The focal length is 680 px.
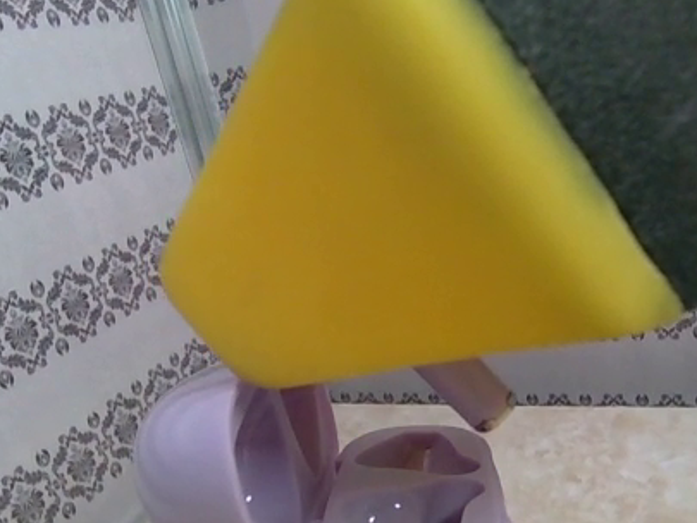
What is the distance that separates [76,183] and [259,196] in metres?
0.65

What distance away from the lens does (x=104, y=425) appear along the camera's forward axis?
65.2 centimetres

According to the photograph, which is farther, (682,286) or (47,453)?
(47,453)

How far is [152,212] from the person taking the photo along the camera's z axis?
734 mm

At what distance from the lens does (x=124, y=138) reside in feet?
2.33

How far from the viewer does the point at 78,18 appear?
67.4cm

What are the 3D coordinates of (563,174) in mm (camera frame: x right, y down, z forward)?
(14, -5, 42)

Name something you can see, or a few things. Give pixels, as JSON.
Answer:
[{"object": "earbud", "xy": [472, 391]}]

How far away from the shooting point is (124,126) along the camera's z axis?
2.333 ft

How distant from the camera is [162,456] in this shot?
6.4 cm

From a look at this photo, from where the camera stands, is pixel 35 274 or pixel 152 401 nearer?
pixel 35 274

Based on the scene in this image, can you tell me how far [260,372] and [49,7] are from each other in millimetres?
681

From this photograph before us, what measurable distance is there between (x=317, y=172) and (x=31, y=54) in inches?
25.97

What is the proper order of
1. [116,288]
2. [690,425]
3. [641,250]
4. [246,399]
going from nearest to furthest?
[641,250], [246,399], [690,425], [116,288]

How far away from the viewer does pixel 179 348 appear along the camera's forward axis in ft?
2.47

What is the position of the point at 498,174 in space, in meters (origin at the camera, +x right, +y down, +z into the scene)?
(0.009, -0.005, 0.042)

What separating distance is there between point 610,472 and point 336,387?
38.8 centimetres

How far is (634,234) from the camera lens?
44 millimetres
